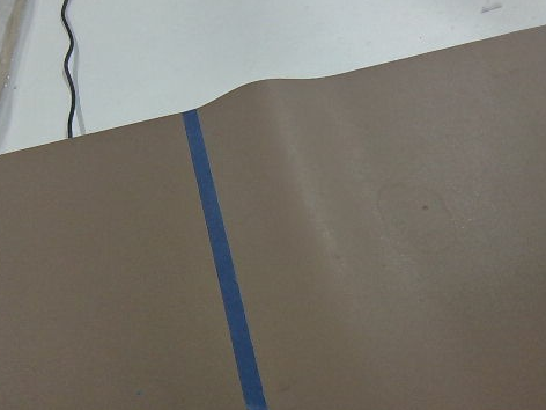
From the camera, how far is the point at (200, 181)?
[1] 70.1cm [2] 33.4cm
2
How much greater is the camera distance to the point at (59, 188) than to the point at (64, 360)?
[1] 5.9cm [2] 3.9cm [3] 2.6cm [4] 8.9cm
1
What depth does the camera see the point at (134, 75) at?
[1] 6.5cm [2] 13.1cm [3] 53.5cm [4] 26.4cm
3
